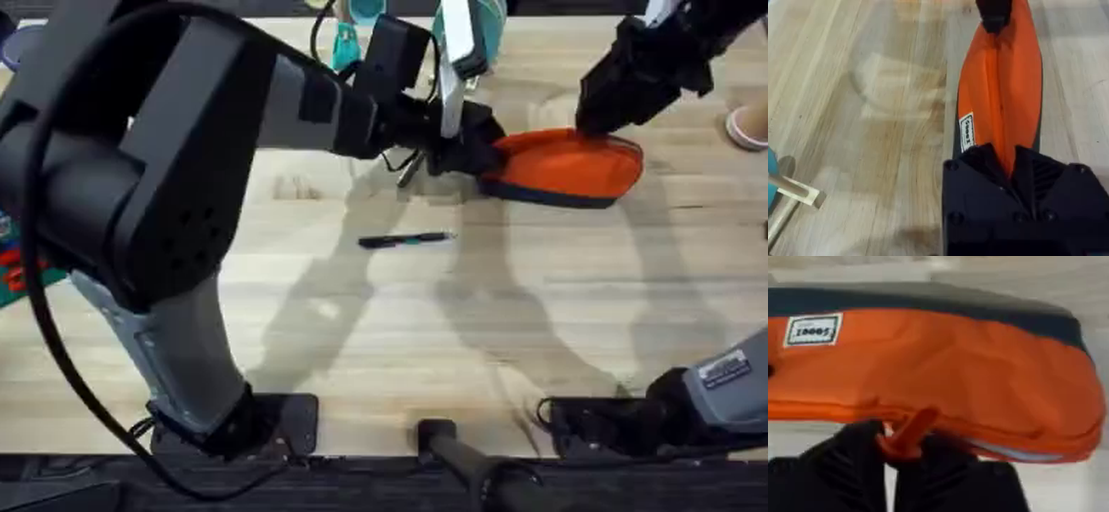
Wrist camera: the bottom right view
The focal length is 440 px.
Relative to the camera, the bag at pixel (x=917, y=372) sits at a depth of 22 cm.
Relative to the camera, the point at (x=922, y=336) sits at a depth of 23 cm.
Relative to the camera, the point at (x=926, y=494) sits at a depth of 13 cm.
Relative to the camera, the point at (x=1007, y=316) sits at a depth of 26 cm.
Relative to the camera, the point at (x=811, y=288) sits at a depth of 29 cm.
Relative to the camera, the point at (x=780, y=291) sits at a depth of 28 cm.
